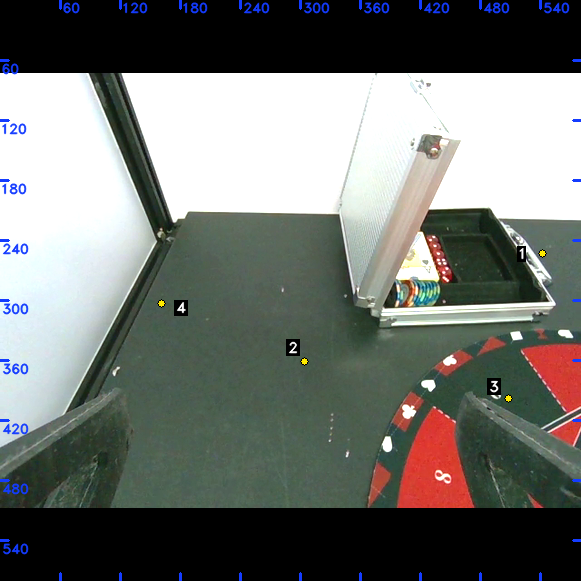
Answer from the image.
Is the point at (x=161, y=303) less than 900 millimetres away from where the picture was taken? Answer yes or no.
yes
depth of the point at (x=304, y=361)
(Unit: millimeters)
about 410 millimetres
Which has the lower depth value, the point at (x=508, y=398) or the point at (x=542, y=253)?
the point at (x=508, y=398)
